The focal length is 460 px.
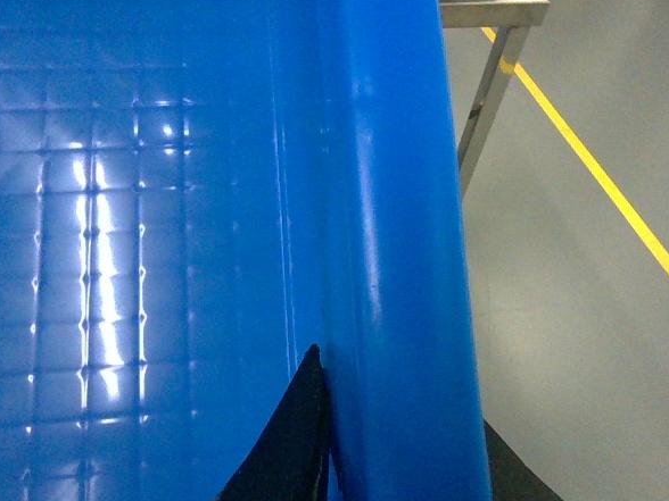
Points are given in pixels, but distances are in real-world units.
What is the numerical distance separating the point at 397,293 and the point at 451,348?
10 millimetres

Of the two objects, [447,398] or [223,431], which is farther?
[223,431]

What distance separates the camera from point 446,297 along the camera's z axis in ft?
0.21

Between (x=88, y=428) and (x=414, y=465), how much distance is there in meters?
0.18

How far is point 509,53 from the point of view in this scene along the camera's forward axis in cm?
87.3

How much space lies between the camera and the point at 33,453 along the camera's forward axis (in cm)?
19.3

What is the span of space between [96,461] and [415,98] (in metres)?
0.20

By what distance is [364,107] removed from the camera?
67 millimetres

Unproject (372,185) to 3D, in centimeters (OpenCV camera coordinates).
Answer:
(0.5, -0.9, 6.6)

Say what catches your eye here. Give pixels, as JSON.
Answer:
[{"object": "metal table leg", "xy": [484, 99]}]

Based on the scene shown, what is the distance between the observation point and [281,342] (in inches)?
8.78

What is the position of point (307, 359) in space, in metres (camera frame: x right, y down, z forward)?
(-0.005, 0.022, 0.092)

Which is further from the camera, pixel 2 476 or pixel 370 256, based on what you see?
pixel 2 476

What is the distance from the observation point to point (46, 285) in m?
0.20

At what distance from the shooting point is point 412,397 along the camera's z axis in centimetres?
6.3

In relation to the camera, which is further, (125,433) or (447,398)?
(125,433)

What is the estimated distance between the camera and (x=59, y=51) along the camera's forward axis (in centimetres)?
23.0

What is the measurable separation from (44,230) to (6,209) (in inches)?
0.86
